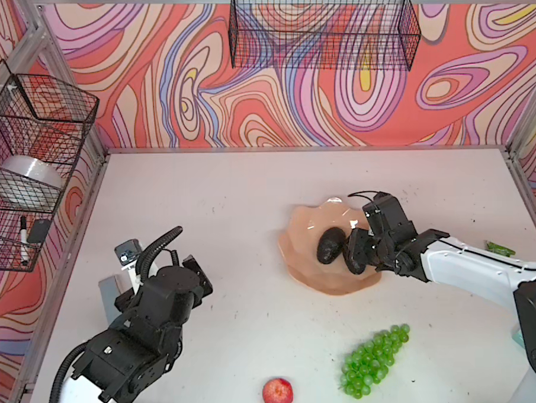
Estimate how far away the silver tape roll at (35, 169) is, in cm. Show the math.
Endpoints: (5, 158), (65, 180)
Physical span ≈ 10.7 cm
Span in pixels = √((65 - 5)² + (180 - 158)²) = 64 px
Focal length ≈ 430 px
Distance from the camera = focal length · physical span / span in pixels = 430 · 10.7 / 64 = 71.9 cm
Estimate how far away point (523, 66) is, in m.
1.096
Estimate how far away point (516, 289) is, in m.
0.505
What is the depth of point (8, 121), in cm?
75.2
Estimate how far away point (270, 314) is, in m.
0.927
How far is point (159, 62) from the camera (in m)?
1.068
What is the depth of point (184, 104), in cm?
116.3
